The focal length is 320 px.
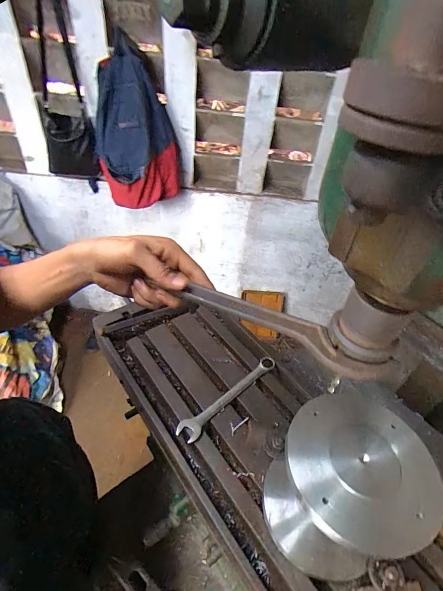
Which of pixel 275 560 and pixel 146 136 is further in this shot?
pixel 146 136

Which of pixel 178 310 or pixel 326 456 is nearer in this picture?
pixel 326 456

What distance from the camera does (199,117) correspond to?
123.5 centimetres

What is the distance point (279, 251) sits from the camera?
1.588 m

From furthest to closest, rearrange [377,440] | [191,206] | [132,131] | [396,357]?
1. [191,206]
2. [132,131]
3. [396,357]
4. [377,440]

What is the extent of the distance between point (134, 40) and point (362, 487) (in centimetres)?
135.7

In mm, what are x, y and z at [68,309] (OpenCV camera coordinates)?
(-861, 79, 1815)

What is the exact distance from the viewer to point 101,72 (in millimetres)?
1112

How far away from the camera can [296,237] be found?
1534 mm

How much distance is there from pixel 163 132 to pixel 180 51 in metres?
0.249

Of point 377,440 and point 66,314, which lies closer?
point 377,440

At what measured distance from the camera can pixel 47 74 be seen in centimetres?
114.3

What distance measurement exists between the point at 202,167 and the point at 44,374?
1.175 m

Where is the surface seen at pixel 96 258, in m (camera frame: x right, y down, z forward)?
(-0.129, -0.038, 0.333)

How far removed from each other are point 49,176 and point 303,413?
1.440 metres

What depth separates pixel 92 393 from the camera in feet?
5.140

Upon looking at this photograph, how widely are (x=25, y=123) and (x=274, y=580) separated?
5.166 ft

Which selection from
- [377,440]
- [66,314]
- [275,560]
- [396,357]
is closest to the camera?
[377,440]

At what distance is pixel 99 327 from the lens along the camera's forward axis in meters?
0.650

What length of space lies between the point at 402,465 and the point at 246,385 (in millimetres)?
291

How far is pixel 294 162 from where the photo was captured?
4.282 feet

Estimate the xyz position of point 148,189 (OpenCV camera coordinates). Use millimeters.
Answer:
(-268, -390, 1189)

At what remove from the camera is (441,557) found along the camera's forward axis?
430mm
